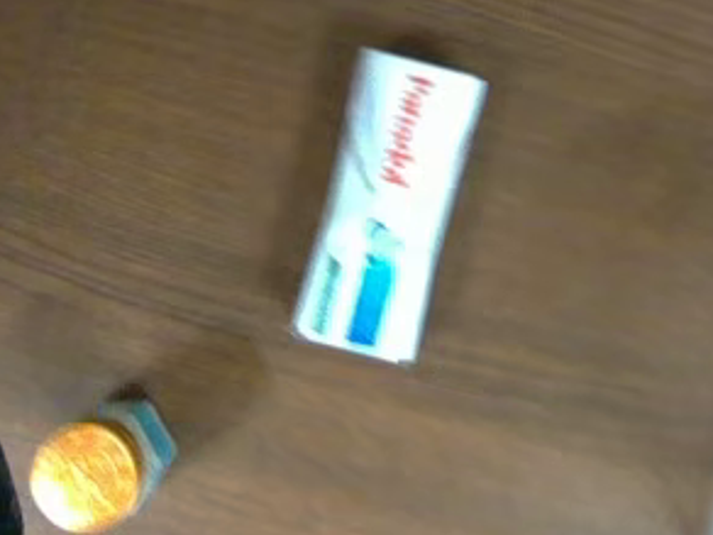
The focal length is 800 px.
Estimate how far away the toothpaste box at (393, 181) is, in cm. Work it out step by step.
Actual size ~ 12.2 cm
Edges: (349, 351), (424, 65)
Size in the image = sqrt((424 - 349)**2 + (351 - 65)**2) = 296 px
Depth = focal length * actual size / size in the image = 800 * 12.2 / 296 = 33.0 cm
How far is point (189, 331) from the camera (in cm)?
34.6
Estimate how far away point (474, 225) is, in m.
0.356
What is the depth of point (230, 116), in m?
0.356
